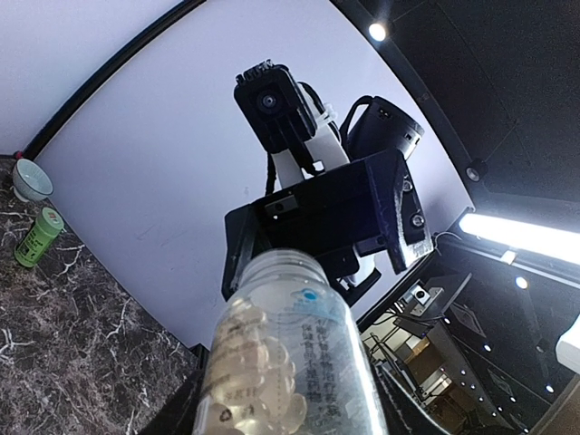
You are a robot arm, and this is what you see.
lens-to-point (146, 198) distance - 74.4 centimetres
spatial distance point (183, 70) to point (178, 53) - 5.1 centimetres
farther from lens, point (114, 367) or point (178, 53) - point (178, 53)
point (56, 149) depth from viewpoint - 67.8 centimetres
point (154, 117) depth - 72.1 centimetres
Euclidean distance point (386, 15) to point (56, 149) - 276.4 centimetres
